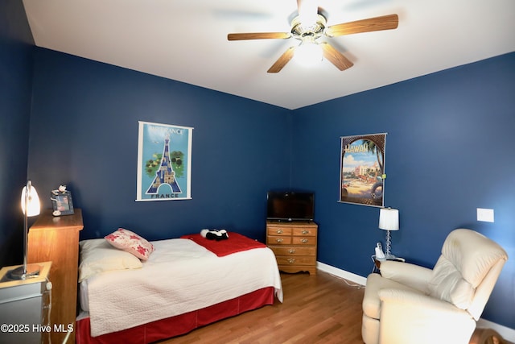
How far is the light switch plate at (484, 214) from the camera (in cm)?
236.1
